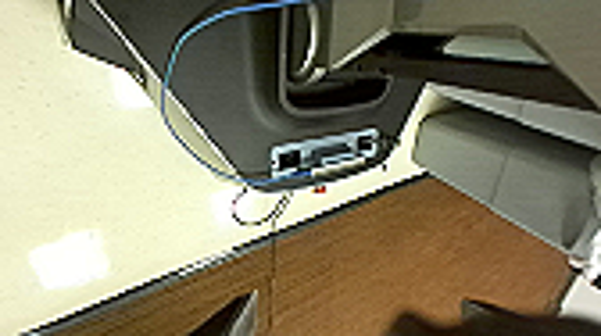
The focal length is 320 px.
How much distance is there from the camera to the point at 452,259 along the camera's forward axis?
1.823 meters

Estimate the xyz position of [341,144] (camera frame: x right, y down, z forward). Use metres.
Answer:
(0.073, -0.041, 0.572)

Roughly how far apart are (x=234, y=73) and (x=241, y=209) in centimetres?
57.4

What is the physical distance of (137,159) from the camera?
29.51 inches

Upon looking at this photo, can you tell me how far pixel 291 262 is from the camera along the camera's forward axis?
45.35 inches

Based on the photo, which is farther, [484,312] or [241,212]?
[241,212]

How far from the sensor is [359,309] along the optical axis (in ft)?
5.027

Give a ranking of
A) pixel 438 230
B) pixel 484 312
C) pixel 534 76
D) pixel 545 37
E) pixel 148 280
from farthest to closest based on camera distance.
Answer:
pixel 438 230, pixel 148 280, pixel 534 76, pixel 545 37, pixel 484 312

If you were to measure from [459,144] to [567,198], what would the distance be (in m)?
0.332

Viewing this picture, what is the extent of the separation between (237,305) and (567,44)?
20.6 cm

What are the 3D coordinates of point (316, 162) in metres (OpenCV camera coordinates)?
(0.026, -0.009, 0.522)

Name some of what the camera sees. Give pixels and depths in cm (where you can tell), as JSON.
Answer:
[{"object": "pale floor", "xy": [80, 180], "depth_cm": 71.5}, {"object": "blue cable", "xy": [166, 109]}]

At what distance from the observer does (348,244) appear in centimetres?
128.1

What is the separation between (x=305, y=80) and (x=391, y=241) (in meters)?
1.170

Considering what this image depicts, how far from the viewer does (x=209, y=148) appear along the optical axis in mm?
520

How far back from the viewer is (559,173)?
2.811 feet

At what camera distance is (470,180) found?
42.62 inches
